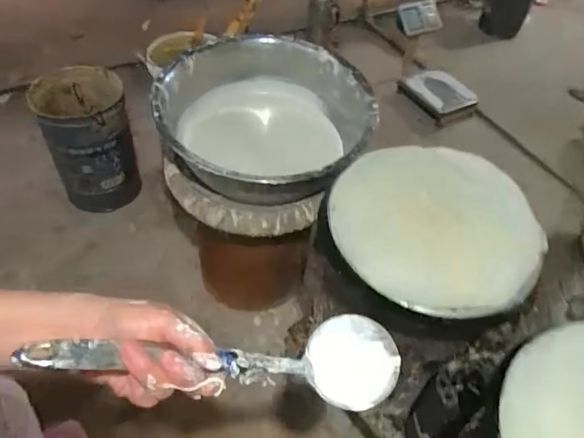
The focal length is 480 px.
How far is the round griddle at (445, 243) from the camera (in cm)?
89.3
